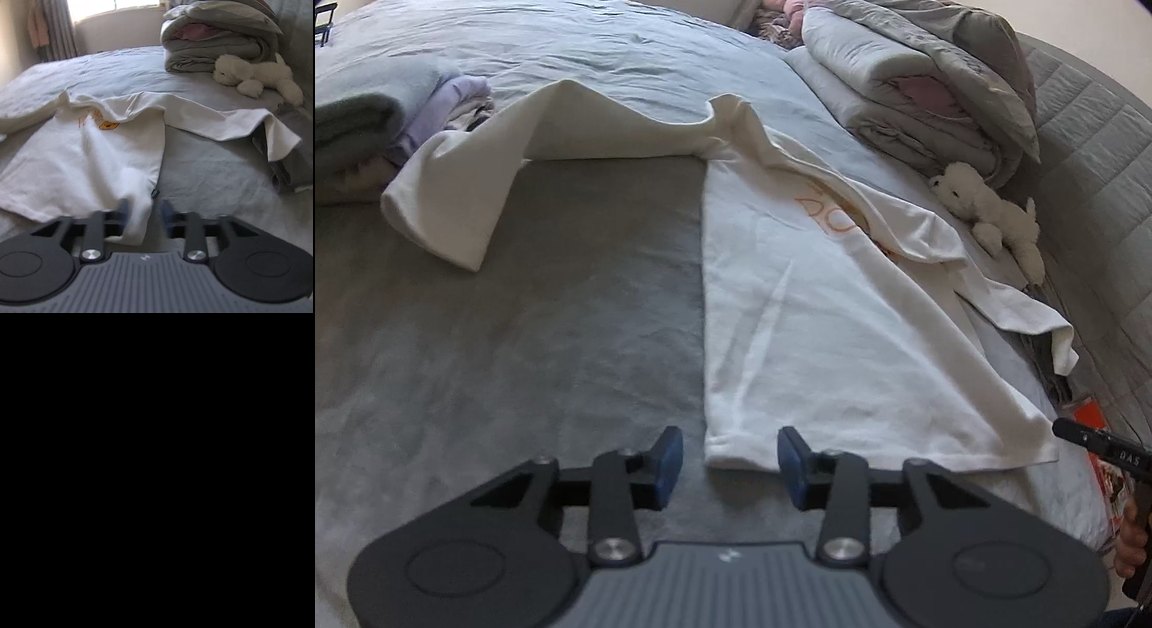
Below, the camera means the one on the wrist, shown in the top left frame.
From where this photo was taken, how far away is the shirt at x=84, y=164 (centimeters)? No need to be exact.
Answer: 29 cm.
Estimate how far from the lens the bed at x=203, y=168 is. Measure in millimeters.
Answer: 276 mm.
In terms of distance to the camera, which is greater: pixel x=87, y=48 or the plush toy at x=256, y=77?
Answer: Pixel x=87, y=48.
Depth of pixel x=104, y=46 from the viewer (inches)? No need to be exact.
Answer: 84 in.
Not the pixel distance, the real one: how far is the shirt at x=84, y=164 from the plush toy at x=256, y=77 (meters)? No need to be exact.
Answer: 0.54 m.
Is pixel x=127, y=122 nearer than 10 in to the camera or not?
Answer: Nope.
